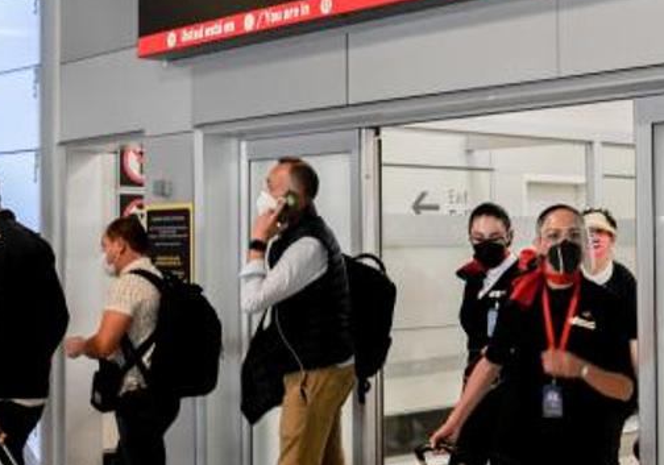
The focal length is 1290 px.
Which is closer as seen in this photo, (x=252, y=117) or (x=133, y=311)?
(x=133, y=311)

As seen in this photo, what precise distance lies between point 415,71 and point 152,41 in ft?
5.44

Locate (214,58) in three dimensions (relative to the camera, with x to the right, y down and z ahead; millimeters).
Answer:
(-530, -782, 5801)

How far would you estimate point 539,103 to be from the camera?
4.50 metres

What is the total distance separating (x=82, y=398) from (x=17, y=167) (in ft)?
4.49

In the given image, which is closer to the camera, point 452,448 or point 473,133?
point 452,448

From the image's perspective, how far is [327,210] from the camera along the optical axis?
5542 mm

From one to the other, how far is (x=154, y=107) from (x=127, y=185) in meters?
1.28

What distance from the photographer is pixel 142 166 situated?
6.54 m

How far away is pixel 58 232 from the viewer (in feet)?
22.7

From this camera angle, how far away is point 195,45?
576 centimetres

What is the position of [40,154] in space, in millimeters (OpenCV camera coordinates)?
(-1586, -423, 7022)

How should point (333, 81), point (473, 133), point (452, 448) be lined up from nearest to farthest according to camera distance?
point (452, 448), point (333, 81), point (473, 133)

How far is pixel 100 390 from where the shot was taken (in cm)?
474

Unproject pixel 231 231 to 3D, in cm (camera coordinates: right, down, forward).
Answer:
(-46, -1, 592)

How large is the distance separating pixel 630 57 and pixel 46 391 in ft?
7.23

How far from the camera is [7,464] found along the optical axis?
13.9 ft

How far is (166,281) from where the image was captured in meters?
4.77

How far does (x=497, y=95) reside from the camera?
4563mm

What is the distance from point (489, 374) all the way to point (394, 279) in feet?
12.8

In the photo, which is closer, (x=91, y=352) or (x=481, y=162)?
(x=91, y=352)

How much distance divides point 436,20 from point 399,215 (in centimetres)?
321

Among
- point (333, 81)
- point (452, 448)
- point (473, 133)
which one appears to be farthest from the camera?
point (473, 133)
